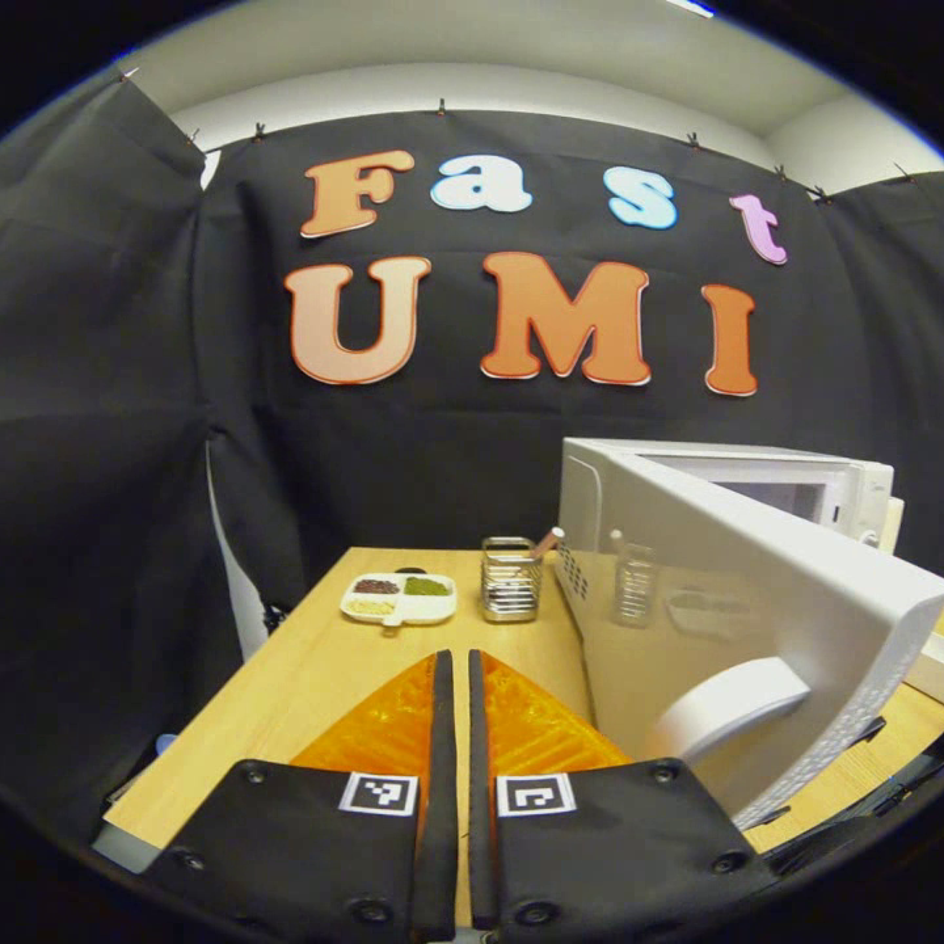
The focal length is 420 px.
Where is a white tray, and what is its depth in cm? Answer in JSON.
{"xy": [418, 611], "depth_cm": 52.1}
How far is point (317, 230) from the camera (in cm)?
77.2
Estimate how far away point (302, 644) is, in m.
0.43
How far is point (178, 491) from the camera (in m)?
0.74
